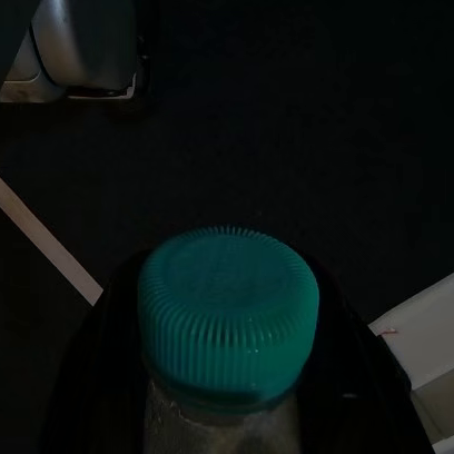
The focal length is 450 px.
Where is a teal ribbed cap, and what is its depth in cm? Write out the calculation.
Pixel: (228, 297)
Edge pixels: (139, 304), (315, 327)
Size in the image = sqrt((315 - 139)**2 + (327 - 304)**2) = 177 px
Physical size ~ 2.6 cm
Depth = focal length * physical size / size in the image = 450 * 2.6 / 177 = 6.6 cm
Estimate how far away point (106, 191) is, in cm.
59.7
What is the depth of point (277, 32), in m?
0.54
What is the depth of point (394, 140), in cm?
57.0
